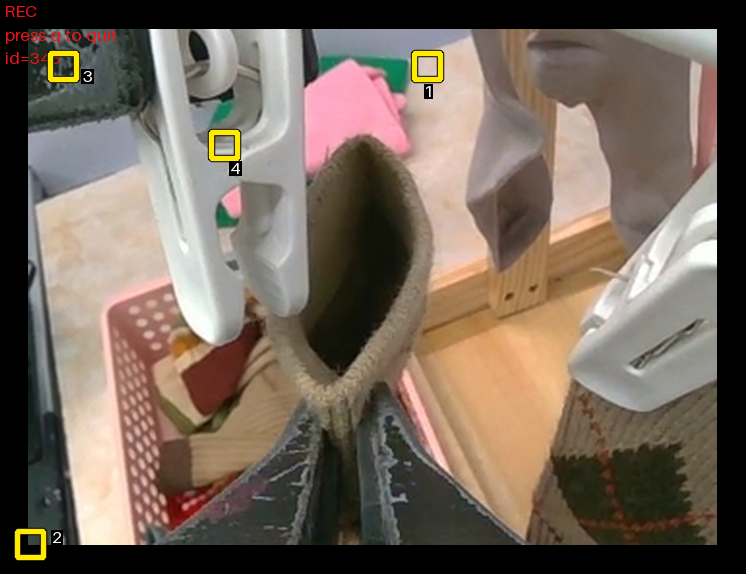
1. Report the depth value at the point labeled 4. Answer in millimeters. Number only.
110
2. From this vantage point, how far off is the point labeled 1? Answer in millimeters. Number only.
943
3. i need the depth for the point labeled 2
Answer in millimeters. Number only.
642
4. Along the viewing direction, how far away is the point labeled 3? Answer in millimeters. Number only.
104
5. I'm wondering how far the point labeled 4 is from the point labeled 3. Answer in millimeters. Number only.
22
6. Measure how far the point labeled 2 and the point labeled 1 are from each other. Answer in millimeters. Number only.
629
